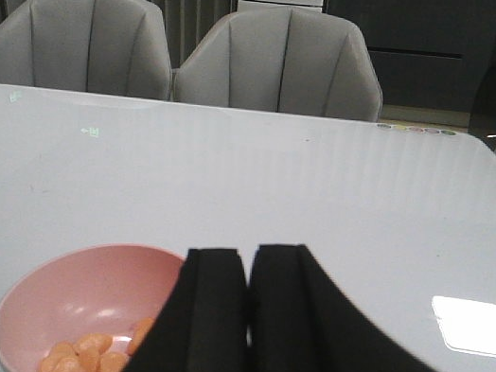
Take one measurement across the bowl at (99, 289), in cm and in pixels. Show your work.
True span ≈ 13.7 cm
Edges: (1, 365), (163, 249)
Span in pixels = √((163 - 1)² + (365 - 249)²) = 199 px
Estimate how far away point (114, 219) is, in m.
0.503
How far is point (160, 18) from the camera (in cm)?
118.1
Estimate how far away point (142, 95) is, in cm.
113.7
